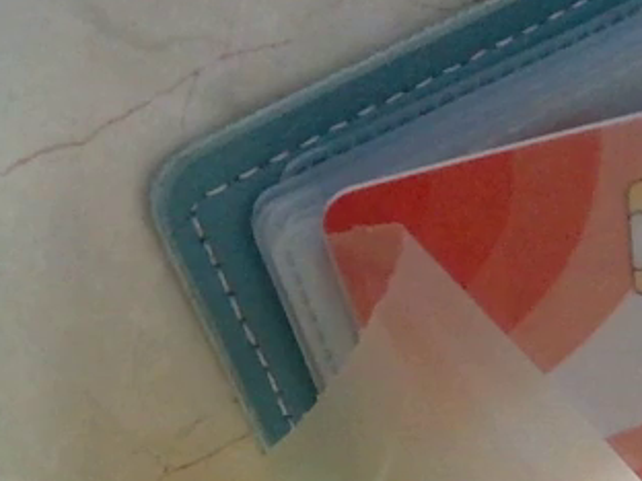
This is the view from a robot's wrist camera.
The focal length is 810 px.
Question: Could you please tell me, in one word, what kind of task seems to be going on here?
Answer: Organizing

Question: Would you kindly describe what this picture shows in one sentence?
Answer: A red and white card with a chip lies over the clear sleeves of a teal stitched card holder, with a pale translucent gripper finger reaching in from the bottom.

Question: Need depth of the point at (426, 157) from the camera. Answer in inches. Just the number.
Answer: 2.6

Question: Let me know the depth of the red-and-white credit card near (628, 245). Answer in inches. Just the number.
Answer: 2.7

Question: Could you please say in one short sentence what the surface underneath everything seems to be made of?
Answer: It seems to be made of marble or a marble-look material.

Question: Range to the teal card holder near (221, 245) in inches? Just the number.
Answer: 2.8

